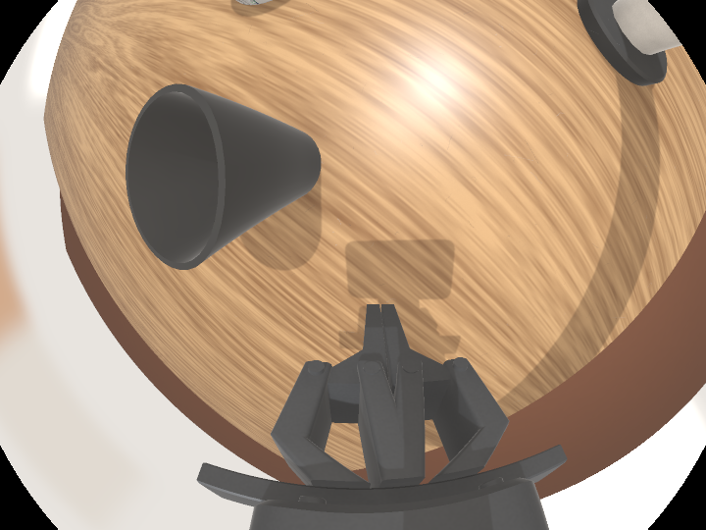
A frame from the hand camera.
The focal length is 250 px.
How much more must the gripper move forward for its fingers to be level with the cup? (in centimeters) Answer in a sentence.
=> That'd be 3.7 cm.
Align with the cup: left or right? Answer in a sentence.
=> I'm going with left.
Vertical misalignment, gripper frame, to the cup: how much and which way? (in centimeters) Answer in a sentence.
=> Go 6.5 cm up.
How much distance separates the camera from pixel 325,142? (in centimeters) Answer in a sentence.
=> It's roughly 14.7 cm from the lens.
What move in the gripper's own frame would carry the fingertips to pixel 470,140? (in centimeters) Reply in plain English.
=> Approximately 5.8 cm to the right, 8.2 cm up and 6.2 cm forward.
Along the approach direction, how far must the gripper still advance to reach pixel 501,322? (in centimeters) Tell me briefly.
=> 4.9 cm.
